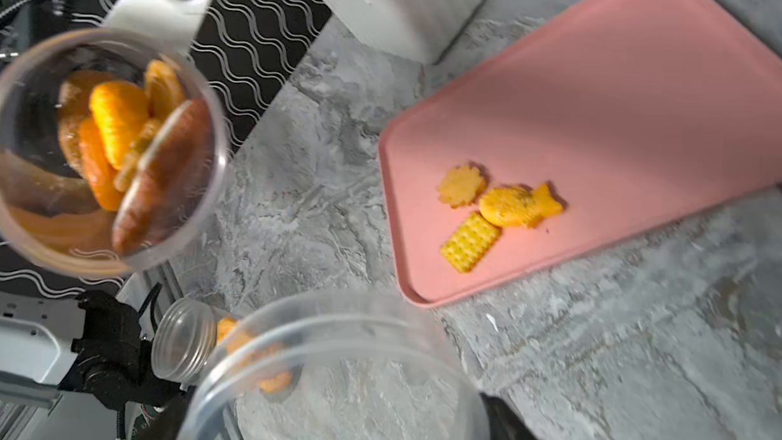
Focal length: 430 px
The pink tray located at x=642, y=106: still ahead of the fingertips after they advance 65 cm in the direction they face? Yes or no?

no

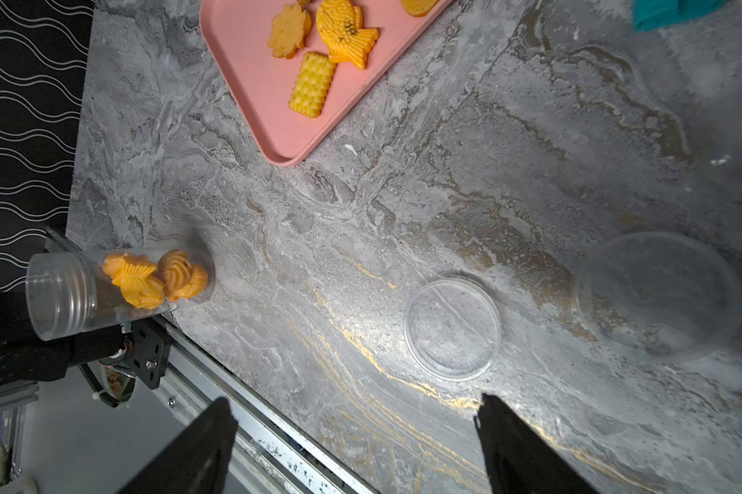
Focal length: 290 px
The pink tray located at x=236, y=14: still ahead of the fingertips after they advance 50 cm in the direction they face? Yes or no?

no

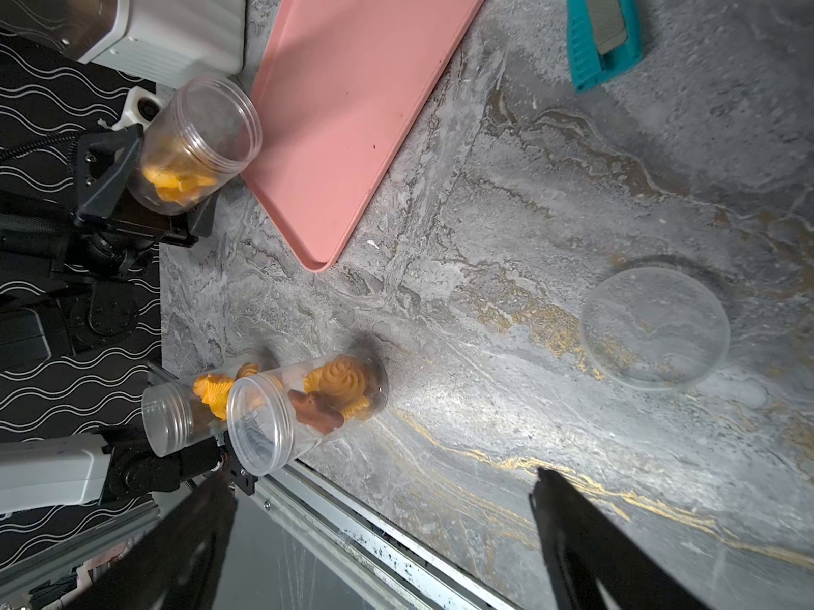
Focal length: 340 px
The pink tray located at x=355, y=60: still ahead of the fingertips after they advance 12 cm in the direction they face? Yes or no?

yes

